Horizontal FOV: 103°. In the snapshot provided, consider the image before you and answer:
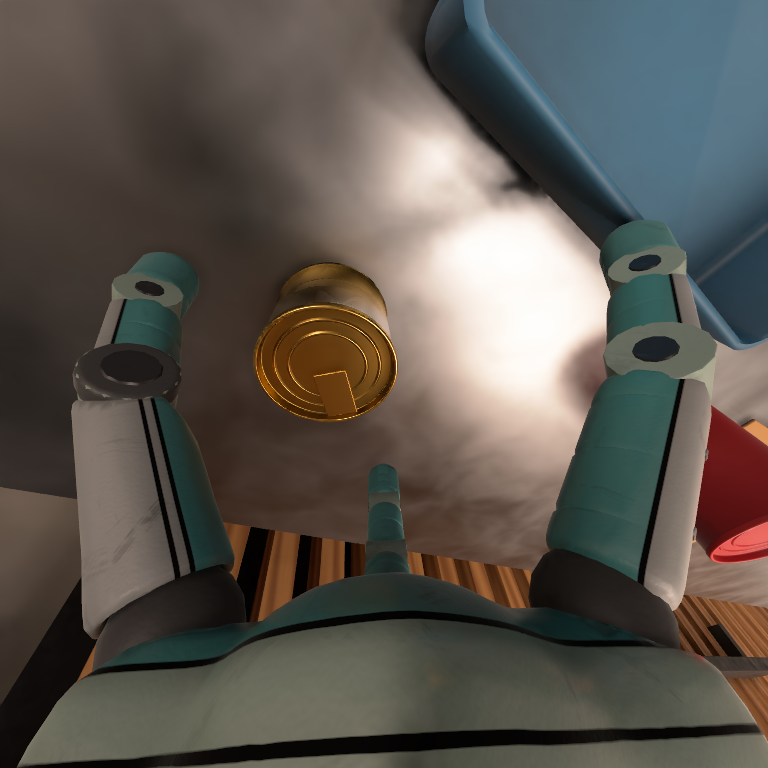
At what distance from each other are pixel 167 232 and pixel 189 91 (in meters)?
0.051

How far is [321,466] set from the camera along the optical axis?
0.785 feet

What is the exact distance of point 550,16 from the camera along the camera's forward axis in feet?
0.325

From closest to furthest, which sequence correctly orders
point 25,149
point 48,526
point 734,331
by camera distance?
point 25,149 → point 734,331 → point 48,526

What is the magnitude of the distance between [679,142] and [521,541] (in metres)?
0.369

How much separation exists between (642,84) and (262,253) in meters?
0.161

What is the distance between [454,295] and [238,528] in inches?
33.60

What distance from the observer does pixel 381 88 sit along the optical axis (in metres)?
0.109

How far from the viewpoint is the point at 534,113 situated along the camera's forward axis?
0.260 ft

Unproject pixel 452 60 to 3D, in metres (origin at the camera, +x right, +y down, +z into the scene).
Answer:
(0.019, -0.092, 0.086)

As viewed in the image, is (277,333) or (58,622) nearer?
(277,333)

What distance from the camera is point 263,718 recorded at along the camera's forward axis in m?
0.022

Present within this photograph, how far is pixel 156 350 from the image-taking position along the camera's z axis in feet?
0.234

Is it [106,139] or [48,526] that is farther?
[48,526]

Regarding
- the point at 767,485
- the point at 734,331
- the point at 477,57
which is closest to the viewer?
the point at 477,57

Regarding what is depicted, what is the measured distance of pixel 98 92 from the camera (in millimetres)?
104

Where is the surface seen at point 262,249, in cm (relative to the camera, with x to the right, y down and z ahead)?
(-5.6, -6.1, 13.9)

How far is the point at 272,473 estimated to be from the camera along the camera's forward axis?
0.785ft

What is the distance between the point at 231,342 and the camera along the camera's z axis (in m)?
0.166

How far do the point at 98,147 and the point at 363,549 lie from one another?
38.98 inches

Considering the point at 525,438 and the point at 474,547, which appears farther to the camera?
the point at 474,547

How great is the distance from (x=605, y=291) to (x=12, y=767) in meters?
1.061

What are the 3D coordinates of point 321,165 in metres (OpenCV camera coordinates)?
(-0.025, -0.087, 0.121)
